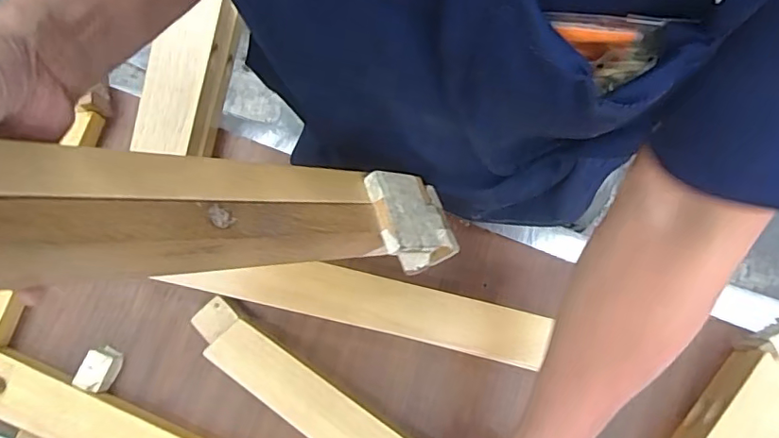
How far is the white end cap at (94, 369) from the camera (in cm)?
52.0
